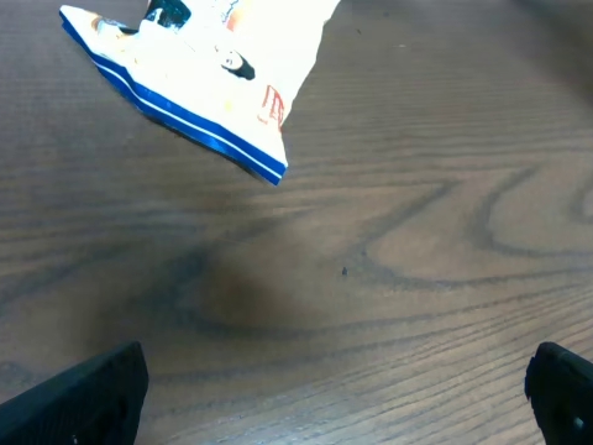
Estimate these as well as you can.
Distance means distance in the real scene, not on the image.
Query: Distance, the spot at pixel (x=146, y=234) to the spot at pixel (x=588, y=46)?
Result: Roughly 456 mm.
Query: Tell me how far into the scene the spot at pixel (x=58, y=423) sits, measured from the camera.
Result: Maybe 75 mm.
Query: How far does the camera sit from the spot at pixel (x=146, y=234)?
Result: About 222 mm.
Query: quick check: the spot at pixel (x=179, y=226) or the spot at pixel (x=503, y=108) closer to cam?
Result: The spot at pixel (x=179, y=226) is nearer.
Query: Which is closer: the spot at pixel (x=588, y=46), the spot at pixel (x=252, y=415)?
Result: The nearer one is the spot at pixel (x=252, y=415).
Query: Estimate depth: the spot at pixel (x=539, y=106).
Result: Depth: 331 mm.
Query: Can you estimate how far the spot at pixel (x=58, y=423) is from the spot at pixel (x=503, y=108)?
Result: Approximately 353 mm.
